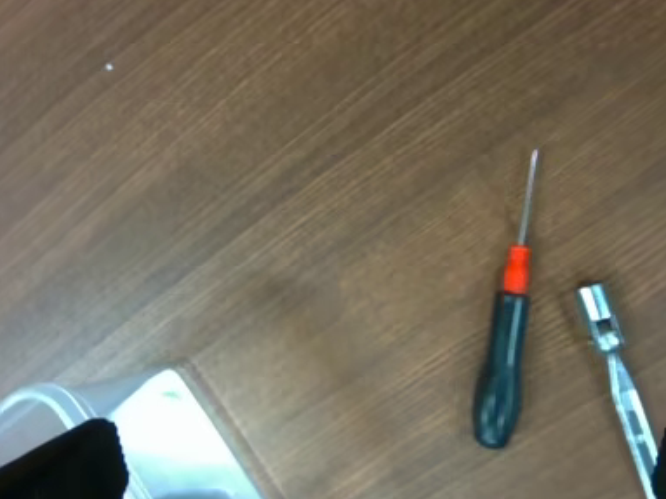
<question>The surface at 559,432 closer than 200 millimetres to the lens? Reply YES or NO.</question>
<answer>NO</answer>
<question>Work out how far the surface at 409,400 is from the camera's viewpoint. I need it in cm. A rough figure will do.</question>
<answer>roughly 29 centimetres</answer>
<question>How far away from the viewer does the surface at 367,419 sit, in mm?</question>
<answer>roughly 299 millimetres</answer>
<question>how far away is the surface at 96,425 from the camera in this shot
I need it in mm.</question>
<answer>roughly 92 millimetres</answer>
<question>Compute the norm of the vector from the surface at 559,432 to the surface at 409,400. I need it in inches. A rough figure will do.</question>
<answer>roughly 3 inches</answer>
